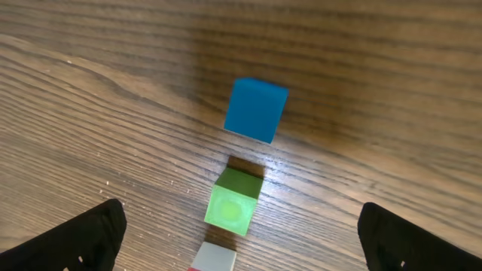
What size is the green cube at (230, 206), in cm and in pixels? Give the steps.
Real span ≈ 3.5 cm
Endpoints: (223, 228), (242, 172)
Span in the image = sqrt((242 - 223)^2 + (228 - 172)^2) = 59 px
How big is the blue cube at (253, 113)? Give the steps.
Real span ≈ 2.8 cm
Endpoints: (246, 136), (263, 82)
Span in the image = sqrt((263 - 246)^2 + (136 - 82)^2) = 57 px
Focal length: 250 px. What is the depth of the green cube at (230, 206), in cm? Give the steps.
Distance from the camera = focal length * real span / span in the image = 250 * 3.5 / 59 = 14.8 cm
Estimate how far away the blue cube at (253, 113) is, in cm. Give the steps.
Distance from the camera = focal length * real span / span in the image = 250 * 2.8 / 57 = 12.3 cm
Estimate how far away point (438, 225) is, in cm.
14.3
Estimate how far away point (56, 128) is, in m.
0.180
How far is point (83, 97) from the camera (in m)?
0.168
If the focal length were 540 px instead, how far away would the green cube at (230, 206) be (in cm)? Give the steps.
Distance from the camera = focal length * real span / span in the image = 540 * 3.5 / 59 = 32.0 cm
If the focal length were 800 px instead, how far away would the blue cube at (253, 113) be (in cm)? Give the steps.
Distance from the camera = focal length * real span / span in the image = 800 * 2.8 / 57 = 39.3 cm
